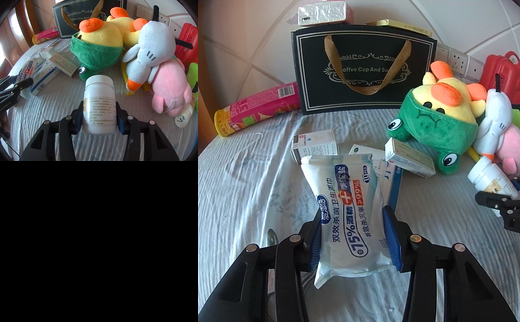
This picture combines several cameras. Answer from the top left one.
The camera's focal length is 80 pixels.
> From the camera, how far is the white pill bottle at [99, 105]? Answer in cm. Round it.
The z-distance from the camera to the white pill bottle at [99, 105] is 8 cm.
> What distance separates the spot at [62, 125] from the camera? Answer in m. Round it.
In camera coordinates, the spot at [62, 125] has a depth of 0.06 m.
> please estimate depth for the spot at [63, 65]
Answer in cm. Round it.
The spot at [63, 65] appears at a camera distance of 15 cm.
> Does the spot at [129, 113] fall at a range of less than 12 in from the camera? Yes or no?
Yes
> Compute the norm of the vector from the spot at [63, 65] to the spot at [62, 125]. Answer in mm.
The distance of the spot at [63, 65] from the spot at [62, 125] is about 128 mm.
